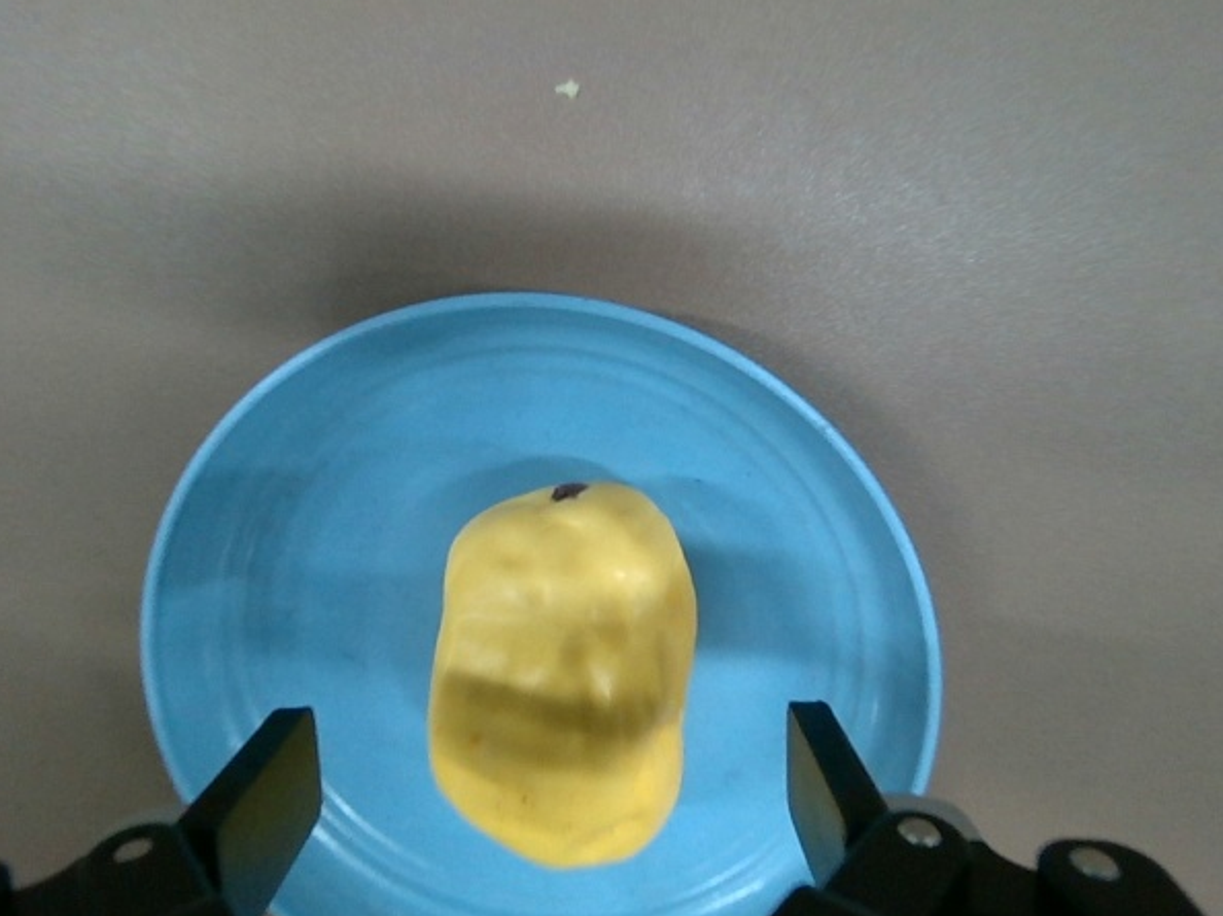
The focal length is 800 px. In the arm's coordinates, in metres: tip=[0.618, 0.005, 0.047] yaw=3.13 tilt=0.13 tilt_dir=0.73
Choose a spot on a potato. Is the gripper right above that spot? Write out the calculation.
Potato: at (558, 676)
Going straight down, the gripper lands at: (553, 721)
Error right in the image ≈ 0.002 m
Error up in the image ≈ 0.011 m
Image right, in the arm's axes = (cos(yaw), sin(yaw)) = (cos(3.13), sin(3.13)) = (-1.000, 0.012)
Image up, in the arm's axes = (-sin(yaw), cos(yaw)) = (-0.012, -1.000)
Move = error right × image right + error up × image up = 0.002 × (-1.000, 0.012) + 0.011 × (-0.012, -1.000) = (-0.002, -0.011) m
Target = tip + move = (0.618, 0.005) + (-0.002, -0.011) = (0.616, -0.006) m
Distance to move = √((-0.002)² + (-0.011)²) = 0.011 m
Lined up (within 0.02 m)? 0.011 < 0.02, so yes
